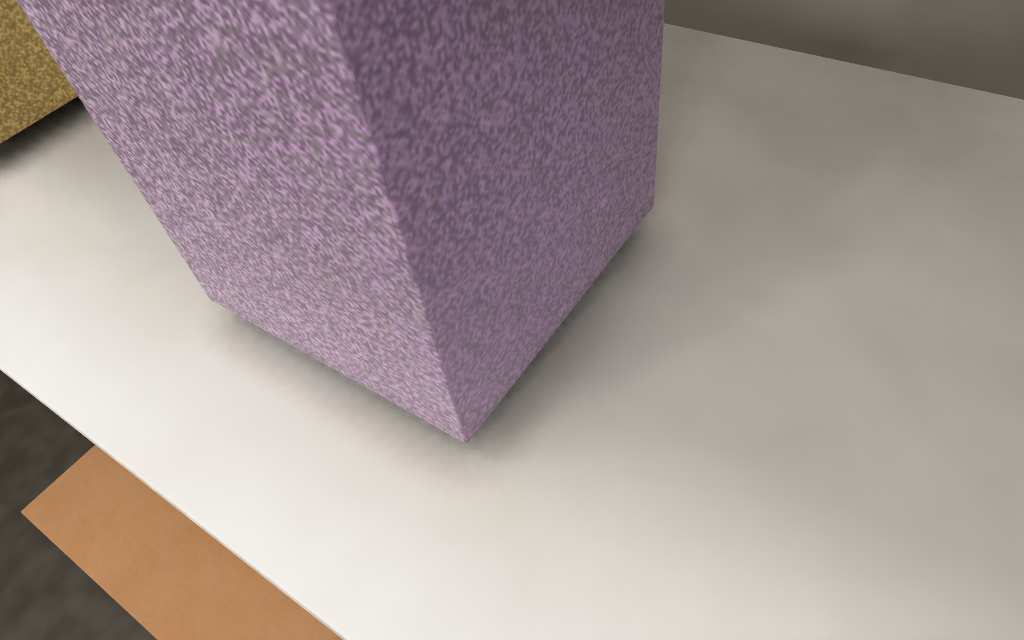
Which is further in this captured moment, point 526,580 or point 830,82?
point 830,82

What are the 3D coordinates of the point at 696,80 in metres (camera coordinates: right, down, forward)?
(0.204, -0.264, 0.793)

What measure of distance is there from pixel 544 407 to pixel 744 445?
5.71 inches

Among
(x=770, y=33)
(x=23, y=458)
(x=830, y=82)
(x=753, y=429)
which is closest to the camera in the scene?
(x=753, y=429)

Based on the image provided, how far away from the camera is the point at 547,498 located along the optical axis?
0.49 metres

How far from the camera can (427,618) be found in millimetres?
449

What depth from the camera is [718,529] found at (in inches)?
18.32

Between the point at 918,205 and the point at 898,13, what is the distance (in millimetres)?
1133

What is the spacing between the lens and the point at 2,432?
1.32m

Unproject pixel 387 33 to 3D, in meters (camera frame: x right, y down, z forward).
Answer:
(-0.050, -0.115, 0.288)

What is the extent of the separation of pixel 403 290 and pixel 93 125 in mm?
697

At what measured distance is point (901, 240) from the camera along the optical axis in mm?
608

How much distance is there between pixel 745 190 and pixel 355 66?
479 millimetres

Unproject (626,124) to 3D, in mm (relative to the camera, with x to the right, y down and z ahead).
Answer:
(82, -141, 517)

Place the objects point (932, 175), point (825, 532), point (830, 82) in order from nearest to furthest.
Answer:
point (825, 532)
point (932, 175)
point (830, 82)

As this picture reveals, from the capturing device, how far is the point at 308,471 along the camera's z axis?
0.53 m

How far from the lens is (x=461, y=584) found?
0.46 meters

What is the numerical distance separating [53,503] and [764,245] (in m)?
0.94

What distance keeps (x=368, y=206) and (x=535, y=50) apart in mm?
126

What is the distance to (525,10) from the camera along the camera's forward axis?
361 mm

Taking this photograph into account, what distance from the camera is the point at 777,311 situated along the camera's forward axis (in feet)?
1.88

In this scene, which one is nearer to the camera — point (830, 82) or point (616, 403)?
point (616, 403)

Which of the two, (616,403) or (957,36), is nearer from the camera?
(616,403)
